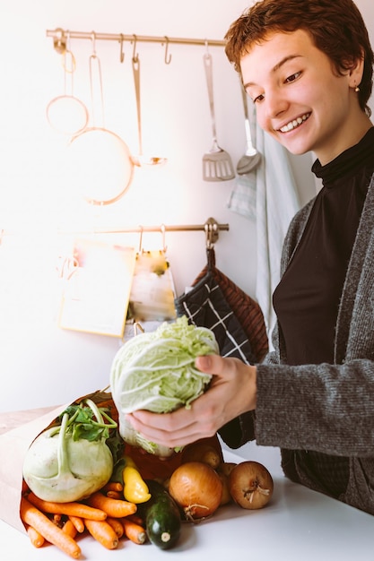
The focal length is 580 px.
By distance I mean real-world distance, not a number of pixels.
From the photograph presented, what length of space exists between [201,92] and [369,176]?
1.11m

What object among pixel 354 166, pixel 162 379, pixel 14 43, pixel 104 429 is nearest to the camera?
pixel 162 379

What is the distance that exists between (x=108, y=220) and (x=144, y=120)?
0.37 m

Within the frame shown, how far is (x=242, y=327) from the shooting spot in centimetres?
200

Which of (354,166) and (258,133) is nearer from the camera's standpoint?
(354,166)

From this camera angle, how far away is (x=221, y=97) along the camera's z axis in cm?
209

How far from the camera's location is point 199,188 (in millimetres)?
2080

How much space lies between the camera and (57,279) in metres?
1.93

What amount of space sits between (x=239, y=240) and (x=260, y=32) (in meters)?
1.10

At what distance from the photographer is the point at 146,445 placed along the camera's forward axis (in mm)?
957

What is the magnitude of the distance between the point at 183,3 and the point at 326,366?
163cm

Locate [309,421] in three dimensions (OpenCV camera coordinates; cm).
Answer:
(17, 19, 80)

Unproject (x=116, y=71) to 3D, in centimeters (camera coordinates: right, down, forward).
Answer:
(-24, -70, 196)

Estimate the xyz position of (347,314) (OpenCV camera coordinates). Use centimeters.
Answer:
(26, 6, 96)

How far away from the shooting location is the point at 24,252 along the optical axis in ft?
6.25

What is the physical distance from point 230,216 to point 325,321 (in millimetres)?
1107

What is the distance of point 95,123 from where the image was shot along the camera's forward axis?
1946 mm

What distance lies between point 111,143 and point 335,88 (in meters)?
0.99

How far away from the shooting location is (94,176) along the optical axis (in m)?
1.88

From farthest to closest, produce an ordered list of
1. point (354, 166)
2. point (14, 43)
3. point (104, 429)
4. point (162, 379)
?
point (14, 43), point (354, 166), point (104, 429), point (162, 379)

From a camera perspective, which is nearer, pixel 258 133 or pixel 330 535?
pixel 330 535

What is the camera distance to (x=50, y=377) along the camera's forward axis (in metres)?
1.93

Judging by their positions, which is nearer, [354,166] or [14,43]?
[354,166]
